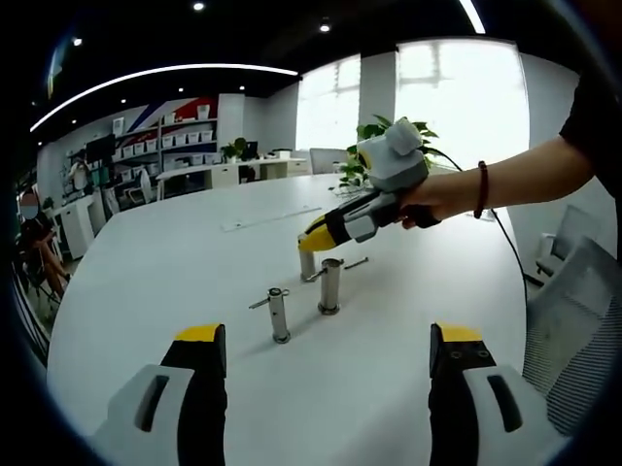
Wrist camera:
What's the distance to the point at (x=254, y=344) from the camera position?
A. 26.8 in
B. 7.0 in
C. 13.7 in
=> B.
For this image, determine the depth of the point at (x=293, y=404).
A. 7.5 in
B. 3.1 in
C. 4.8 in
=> C.
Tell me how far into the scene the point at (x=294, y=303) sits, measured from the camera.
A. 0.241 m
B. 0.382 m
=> A.
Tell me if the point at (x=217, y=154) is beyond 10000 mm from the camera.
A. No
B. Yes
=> A.
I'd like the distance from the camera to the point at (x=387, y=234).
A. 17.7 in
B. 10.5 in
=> A.
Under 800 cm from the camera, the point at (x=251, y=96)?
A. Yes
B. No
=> A.
